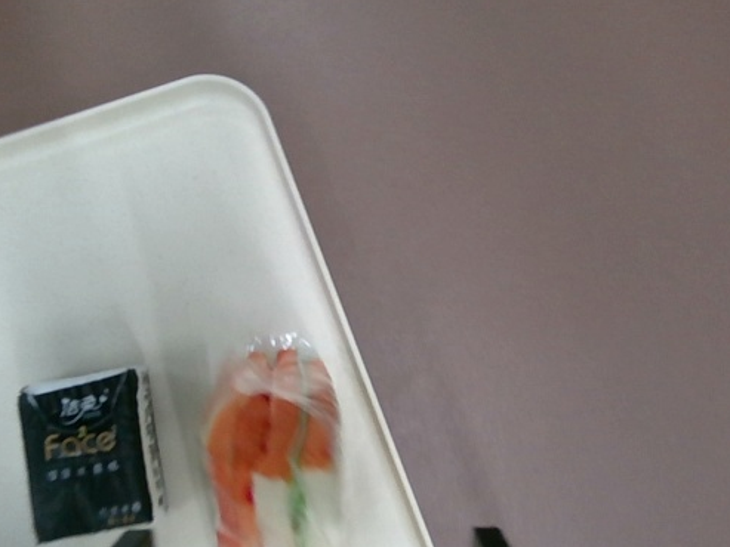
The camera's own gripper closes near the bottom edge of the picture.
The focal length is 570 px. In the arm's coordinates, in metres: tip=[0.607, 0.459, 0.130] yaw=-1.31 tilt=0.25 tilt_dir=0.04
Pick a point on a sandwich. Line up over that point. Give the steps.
Sandwich: at (273, 501)
Spot straight below the gripper: (321, 503)
Offset right in the picture ≈ -0.016 m
Offset up in the picture ≈ 0.001 m
Picture right, in the arm's axes = (cos(yaw), sin(yaw)) = (cos(-1.31), sin(-1.31)) = (0.258, -0.966)
Picture up, in the arm's axes = (-sin(yaw), cos(yaw)) = (0.966, 0.258)
Move = offset right × picture right + offset up × picture up = -0.016 × (0.258, -0.966) + 0.001 × (0.966, 0.258) = (-0.003, 0.016) m
Target = tip + move = (0.607, 0.459) + (-0.003, 0.016) = (0.604, 0.475) m
Distance to move = √((-0.003)² + 0.016²) = 0.016 m
Lined up to begin with (within 0.02 m)? 0.016 < 0.02, so yes
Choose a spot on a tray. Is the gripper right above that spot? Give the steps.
Tray: at (21, 250)
Spot straight below the gripper: (321, 503)
Offset right in the picture ≈ -0.158 m
Offset up in the picture ≈ 0.120 m
Picture right, in the arm's axes = (cos(yaw), sin(yaw)) = (cos(-1.31), sin(-1.31)) = (0.258, -0.966)
Picture up, in the arm's axes = (-sin(yaw), cos(yaw)) = (0.966, 0.258)
Move = offset right × picture right + offset up × picture up = -0.158 × (0.258, -0.966) + 0.120 × (0.966, 0.258) = (0.075, 0.184) m
Target = tip + move = (0.607, 0.459) + (0.075, 0.184) = (0.682, 0.643) m
Distance to move = √(0.075² + 0.184²) = 0.199 m
Lined up (within 0.02 m)? 0.199 ≥ 0.02, so no
